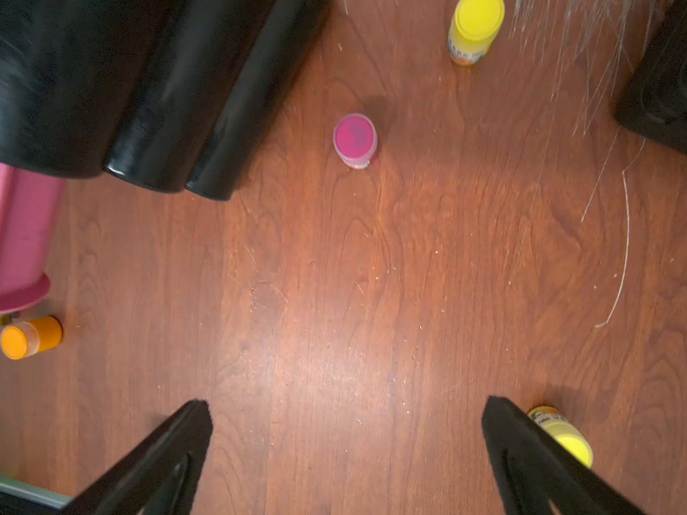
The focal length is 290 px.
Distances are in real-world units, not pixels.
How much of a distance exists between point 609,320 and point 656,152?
0.122m

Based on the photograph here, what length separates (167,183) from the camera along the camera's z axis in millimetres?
184

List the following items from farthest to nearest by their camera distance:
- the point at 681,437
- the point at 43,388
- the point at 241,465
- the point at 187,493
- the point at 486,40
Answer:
the point at 43,388
the point at 241,465
the point at 681,437
the point at 486,40
the point at 187,493

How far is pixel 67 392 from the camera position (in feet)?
1.082

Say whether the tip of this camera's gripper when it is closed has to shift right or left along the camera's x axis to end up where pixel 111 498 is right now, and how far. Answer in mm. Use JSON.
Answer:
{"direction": "left", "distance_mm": 48}

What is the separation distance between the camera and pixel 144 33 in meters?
0.134

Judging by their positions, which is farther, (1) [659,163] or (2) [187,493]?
(1) [659,163]

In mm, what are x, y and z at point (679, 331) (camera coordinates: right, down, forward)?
(260, 53, 216)

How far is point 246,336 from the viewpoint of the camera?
0.941ft

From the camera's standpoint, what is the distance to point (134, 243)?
0.301m

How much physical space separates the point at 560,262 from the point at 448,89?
0.521 ft

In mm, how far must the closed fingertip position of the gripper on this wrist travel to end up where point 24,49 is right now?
170

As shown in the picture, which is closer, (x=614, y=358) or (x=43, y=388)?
(x=614, y=358)

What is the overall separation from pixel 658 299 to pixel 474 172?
16.7 centimetres

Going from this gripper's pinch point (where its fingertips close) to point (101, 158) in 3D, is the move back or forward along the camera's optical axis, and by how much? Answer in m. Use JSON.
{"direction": "forward", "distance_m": 0.051}

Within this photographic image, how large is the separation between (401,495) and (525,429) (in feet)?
0.826

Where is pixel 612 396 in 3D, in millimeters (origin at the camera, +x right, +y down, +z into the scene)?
(218, 105, 229)

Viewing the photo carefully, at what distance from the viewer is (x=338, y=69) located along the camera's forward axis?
0.812ft

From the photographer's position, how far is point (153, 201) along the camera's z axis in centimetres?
29.3

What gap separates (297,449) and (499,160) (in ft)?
1.009

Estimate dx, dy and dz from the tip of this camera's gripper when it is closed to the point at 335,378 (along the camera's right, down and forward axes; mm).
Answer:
(-11, 56, 178)

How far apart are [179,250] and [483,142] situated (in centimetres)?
29.5

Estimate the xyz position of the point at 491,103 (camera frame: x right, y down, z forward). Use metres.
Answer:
(0.119, -0.115, 0.228)

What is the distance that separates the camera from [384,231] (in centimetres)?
25.3

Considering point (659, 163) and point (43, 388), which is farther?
point (43, 388)

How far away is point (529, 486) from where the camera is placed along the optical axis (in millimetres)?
81

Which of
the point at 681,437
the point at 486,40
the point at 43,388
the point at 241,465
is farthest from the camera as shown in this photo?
the point at 43,388
